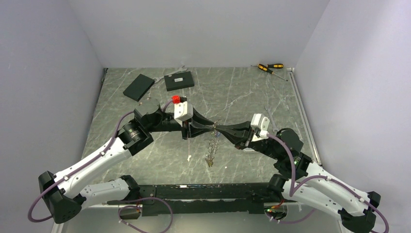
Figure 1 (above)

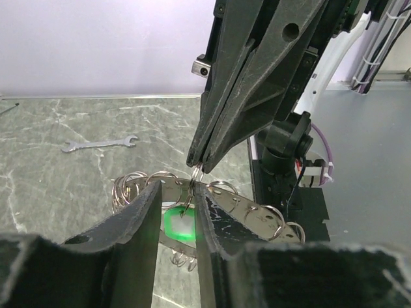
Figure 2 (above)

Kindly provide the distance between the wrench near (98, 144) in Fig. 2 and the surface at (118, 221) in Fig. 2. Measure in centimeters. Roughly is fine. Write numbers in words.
fifty-eight centimetres
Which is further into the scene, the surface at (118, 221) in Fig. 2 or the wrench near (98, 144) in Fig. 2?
the wrench near (98, 144) in Fig. 2
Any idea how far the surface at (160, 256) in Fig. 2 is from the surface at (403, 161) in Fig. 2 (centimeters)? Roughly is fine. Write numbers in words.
fifty-two centimetres
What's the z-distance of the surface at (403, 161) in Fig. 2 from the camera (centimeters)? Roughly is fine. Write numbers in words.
fifty-nine centimetres
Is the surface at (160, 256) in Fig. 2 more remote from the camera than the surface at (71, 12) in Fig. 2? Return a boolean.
false
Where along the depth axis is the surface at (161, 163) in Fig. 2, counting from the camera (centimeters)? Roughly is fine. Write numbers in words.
fifty-nine centimetres
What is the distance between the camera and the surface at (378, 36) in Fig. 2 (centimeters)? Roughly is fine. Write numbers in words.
sixty-five centimetres
